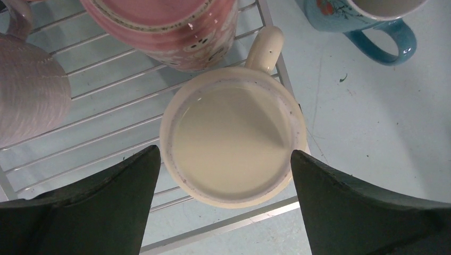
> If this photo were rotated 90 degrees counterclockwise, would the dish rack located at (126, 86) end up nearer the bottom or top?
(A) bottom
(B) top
A
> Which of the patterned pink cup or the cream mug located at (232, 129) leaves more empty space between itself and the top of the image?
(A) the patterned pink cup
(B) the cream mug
B
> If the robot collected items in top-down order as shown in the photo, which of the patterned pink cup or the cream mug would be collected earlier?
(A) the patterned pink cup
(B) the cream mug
A
